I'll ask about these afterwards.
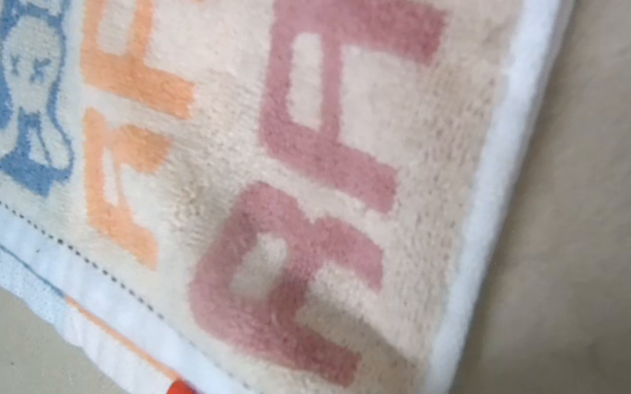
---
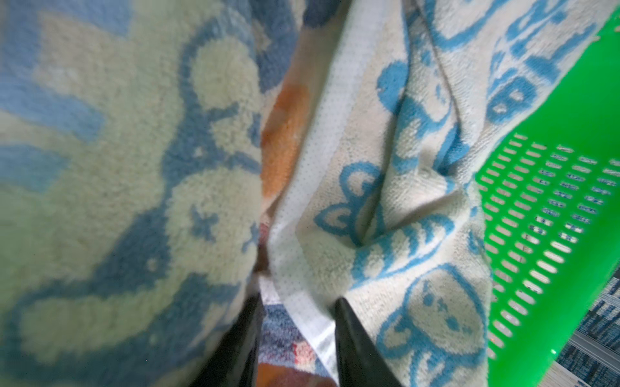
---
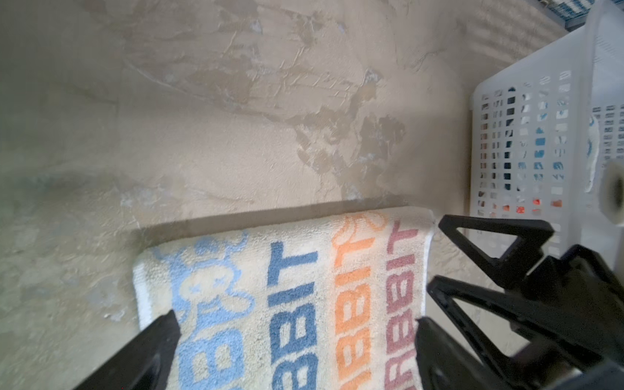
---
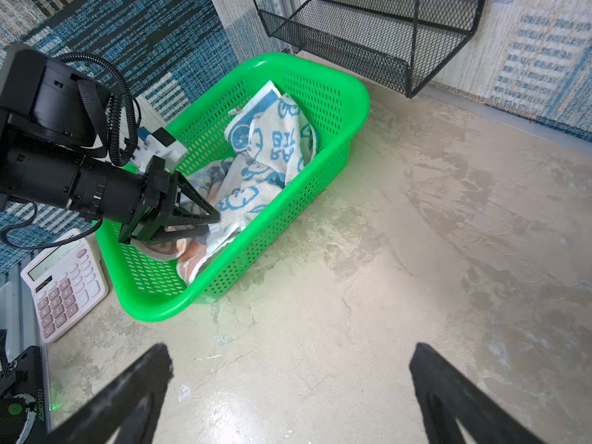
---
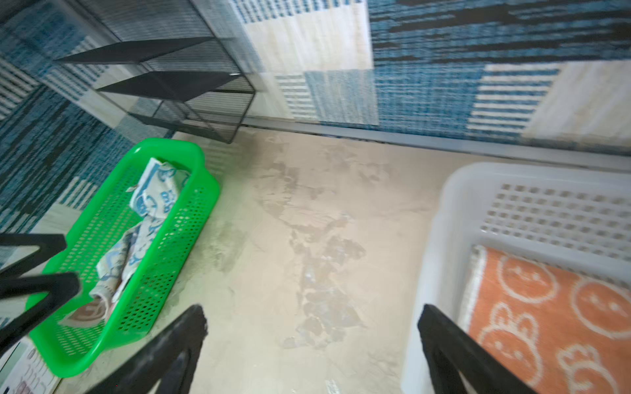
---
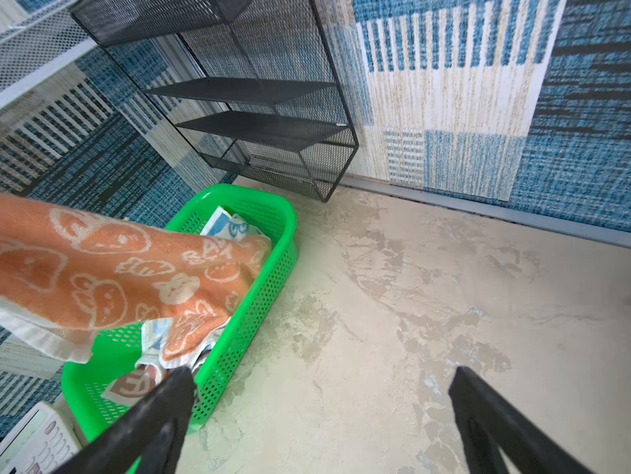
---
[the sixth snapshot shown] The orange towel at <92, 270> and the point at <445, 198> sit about four hundred ninety-five millimetres from each other.
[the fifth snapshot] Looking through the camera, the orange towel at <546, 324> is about two hundred fifteen millimetres away.
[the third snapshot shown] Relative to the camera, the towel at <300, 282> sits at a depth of two hundred two millimetres.
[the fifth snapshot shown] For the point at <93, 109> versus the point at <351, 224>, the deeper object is the point at <93, 109>.
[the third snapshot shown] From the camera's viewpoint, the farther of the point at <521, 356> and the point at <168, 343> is the point at <521, 356>.
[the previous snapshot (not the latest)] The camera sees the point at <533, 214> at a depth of two hundred twenty-five millimetres.
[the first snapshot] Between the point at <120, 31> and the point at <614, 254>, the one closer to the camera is the point at <614, 254>.
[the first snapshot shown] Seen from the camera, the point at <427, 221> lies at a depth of ninety-three millimetres.
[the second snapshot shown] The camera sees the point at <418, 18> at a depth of eighty-five millimetres.
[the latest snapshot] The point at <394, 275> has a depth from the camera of four hundred six millimetres.
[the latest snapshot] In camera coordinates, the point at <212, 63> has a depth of five hundred thirty-two millimetres.
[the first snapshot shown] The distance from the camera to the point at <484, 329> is ninety-one millimetres.
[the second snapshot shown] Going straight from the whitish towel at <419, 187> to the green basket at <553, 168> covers one hundred twenty-seven millimetres.
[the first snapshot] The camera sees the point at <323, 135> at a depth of one hundred one millimetres.
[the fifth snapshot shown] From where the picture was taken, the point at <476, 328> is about two hundred twenty-nine millimetres away.
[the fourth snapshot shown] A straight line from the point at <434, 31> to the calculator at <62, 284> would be six hundred eighty-five millimetres long.
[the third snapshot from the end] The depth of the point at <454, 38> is three hundred twenty-nine millimetres.
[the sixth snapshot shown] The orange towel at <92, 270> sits two hundred seventy millimetres from the camera.
